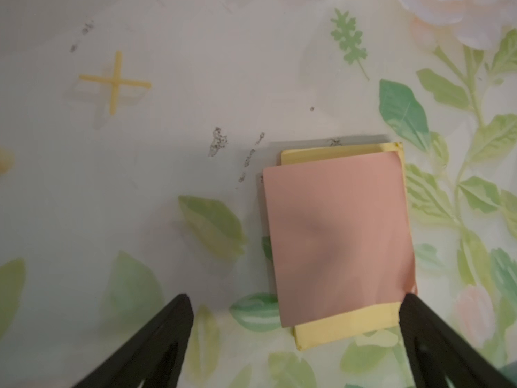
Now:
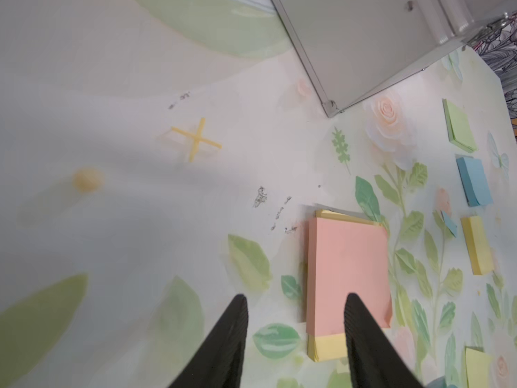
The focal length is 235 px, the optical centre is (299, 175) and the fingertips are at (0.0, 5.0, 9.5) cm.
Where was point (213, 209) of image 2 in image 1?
[155, 169]
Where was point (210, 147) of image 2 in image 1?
[135, 89]
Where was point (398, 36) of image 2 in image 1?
out of view
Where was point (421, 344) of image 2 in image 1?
[506, 307]
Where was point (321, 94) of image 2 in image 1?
out of view
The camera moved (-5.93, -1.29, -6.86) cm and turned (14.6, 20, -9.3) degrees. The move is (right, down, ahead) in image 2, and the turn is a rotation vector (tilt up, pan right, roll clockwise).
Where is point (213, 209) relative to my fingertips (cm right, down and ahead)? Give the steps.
Match in image 1: (155, 169)
Lens distortion: small
Without the rotation = (155, 169) rotated by (-14.6, -20, 9.3) degrees = (-2, 198)
Disparity in x = -2 - 213 = -215 px
Pixels from centre = -2 - 299 = -301 px
Depth = (focal length * move right - pixels from centre * move ahead) / disparity = (235 * (-5.93) - (-301) * (-6.86)) / (-215) = (-1393.55 - 2064.86) / (-215) = -3458.41 / (-215) = 16.1 cm
Right of the camera = (x - centre x) * depth / focal length = (213 - 299) * 16.1 / 235 = -5.9 cm
Down from the camera = (y - centre y) * depth / focal length = (209 - 175) * 16.1 / 235 = 2.3 cm
Offset = (right, down, depth) - fingertips = (-5.9, 2.3, 16.1) - (0.0, 5.0, 9.5) = (-5.9, -2.7, 6.6) cm
Would closing now pinch that exact spot? no
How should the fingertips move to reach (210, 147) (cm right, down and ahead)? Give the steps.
Match in image 1: (135, 89)
Lens distortion: small
Without the rotation = (135, 89) rotated by (-14.6, -20, 9.3) degrees = (12, 94)
Disparity in x = 12 - 210 = -198 px
Pixels from centre = 12 - 299 = -287 px
Depth = (focal length * move right - pixels from centre * move ahead) / disparity = (235 * (-5.93) - (-287) * (-6.86)) / (-198) = (-1393.55 - 1968.82) / (-198) = -3362.37 / (-198) = 17.0 cm
Right of the camera = (x - centre x) * depth / focal length = (210 - 299) * 17.0 / 235 = -6.4 cm
Down from the camera = (y - centre y) * depth / focal length = (147 - 175) * 17.0 / 235 = -2.0 cm
Offset = (right, down, depth) - fingertips = (-6.4, -2.0, 17.0) - (0.0, 5.0, 9.5) = (-6.4, -7.0, 7.5) cm
Would closing now pinch that exact spot? no
